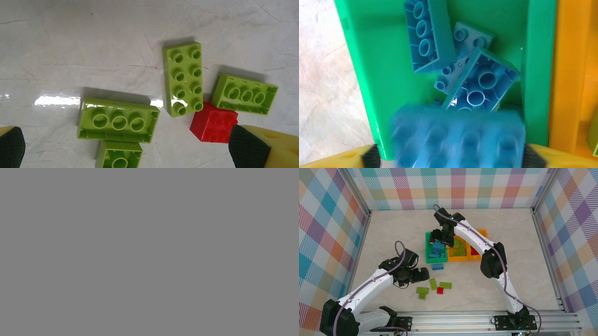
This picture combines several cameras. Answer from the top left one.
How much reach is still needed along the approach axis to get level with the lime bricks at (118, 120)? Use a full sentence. The lime bricks at (118, 120) lies ahead of the gripper tips, along the gripper axis, by 0.07 meters.
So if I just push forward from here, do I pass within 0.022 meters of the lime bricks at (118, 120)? No
